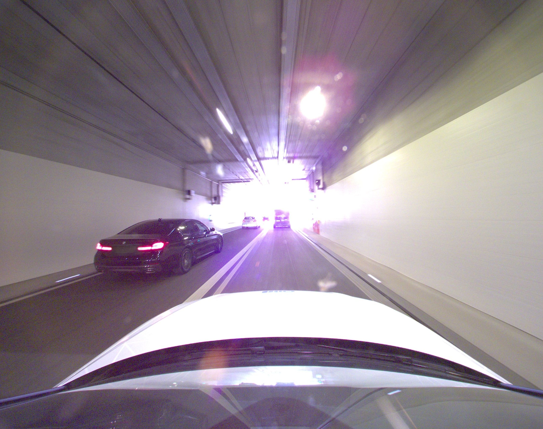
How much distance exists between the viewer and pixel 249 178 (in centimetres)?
1996

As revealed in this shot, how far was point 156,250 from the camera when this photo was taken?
162 inches

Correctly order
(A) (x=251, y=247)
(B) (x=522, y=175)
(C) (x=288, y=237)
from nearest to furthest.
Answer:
1. (B) (x=522, y=175)
2. (A) (x=251, y=247)
3. (C) (x=288, y=237)

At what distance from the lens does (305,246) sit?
9334mm

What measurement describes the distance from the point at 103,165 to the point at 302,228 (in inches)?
637

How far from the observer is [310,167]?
1569cm

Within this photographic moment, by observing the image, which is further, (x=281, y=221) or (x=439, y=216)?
(x=281, y=221)

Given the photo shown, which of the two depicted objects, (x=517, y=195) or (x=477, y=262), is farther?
(x=477, y=262)

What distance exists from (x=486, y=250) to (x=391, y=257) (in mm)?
2532

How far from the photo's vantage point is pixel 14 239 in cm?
471

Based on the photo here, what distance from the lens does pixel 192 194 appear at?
13084 mm

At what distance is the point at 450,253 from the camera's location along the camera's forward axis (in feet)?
11.5

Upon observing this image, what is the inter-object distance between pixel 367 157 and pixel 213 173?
1299cm

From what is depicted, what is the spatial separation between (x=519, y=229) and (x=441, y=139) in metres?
1.87

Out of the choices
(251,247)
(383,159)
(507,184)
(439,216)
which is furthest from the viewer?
(251,247)

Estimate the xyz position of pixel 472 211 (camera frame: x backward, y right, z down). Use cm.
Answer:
(-311, 303, -2)

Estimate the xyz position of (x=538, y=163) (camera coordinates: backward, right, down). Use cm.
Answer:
(-232, 300, -56)

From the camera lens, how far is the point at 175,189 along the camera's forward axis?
1195 centimetres

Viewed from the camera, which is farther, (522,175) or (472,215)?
(472,215)

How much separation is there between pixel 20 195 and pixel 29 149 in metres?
1.16

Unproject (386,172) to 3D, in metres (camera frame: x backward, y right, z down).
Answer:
(-5.47, 3.00, -1.09)

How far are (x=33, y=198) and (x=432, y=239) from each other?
920 centimetres

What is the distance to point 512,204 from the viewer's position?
259cm
